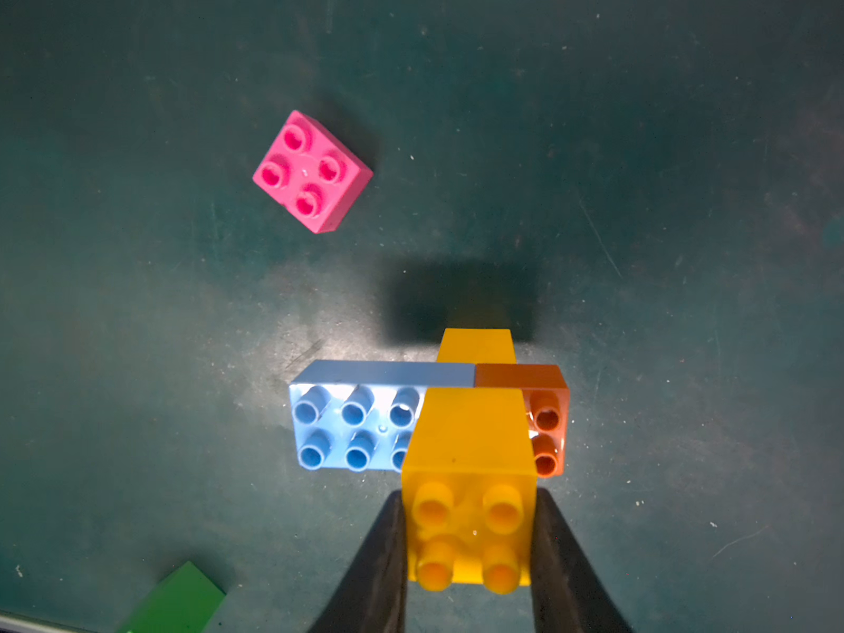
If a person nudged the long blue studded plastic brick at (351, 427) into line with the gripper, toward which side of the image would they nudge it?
right
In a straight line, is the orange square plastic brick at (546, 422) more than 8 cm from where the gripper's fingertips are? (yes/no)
no
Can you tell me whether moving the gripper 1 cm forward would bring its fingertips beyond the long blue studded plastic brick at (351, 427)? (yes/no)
no
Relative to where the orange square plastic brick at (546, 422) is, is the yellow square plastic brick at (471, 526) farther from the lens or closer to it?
closer
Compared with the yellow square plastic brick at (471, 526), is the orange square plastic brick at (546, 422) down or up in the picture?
up
